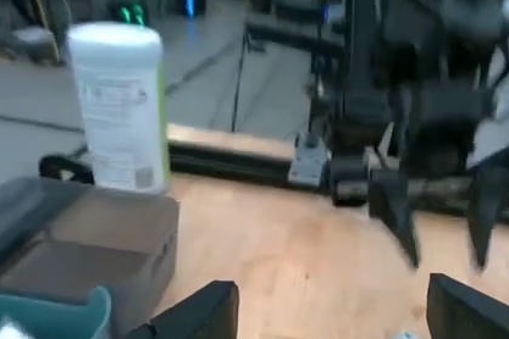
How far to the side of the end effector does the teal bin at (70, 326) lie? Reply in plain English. Best guess: 19.9 cm left.
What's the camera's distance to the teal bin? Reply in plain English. 32.9 cm or so.
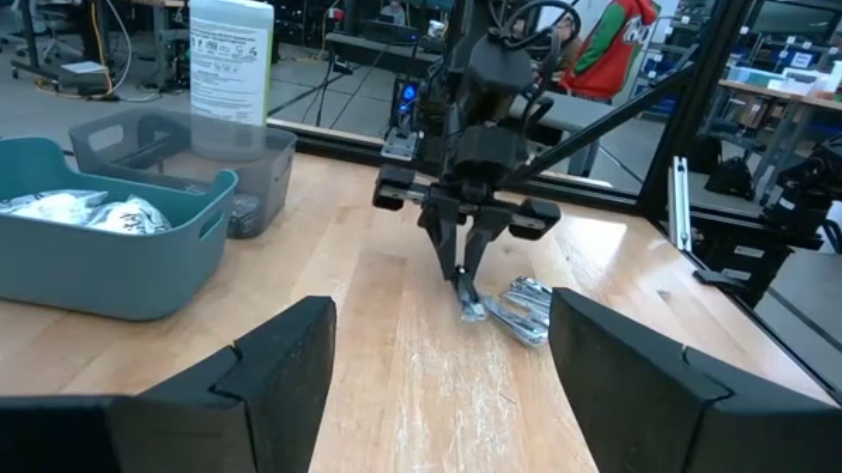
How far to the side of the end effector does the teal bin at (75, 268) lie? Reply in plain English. Best guess: 22.2 cm left.
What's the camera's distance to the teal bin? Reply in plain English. 29.5 cm or so.
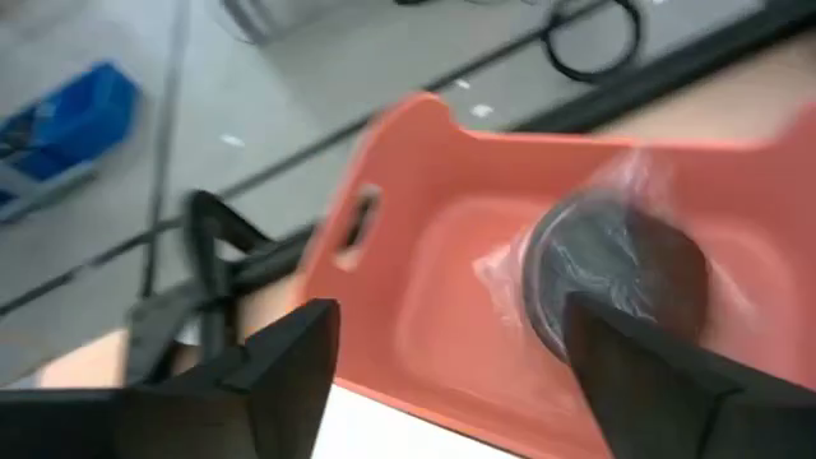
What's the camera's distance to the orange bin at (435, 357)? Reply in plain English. 21.9 cm or so.
